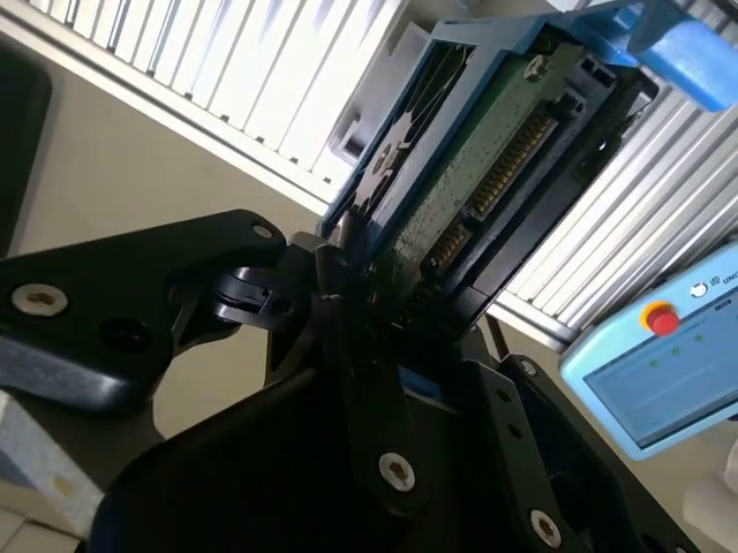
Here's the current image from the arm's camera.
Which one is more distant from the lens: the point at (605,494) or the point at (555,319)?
The point at (555,319).
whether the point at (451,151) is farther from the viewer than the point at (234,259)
Yes.
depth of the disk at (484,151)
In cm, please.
Approximately 10.8 cm.
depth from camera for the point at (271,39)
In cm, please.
Approximately 43.6 cm.
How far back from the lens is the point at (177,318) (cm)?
Approximately 9.2 cm.
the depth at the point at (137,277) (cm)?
Approximately 8.1 cm.
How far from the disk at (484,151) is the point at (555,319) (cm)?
Approximately 49.5 cm.
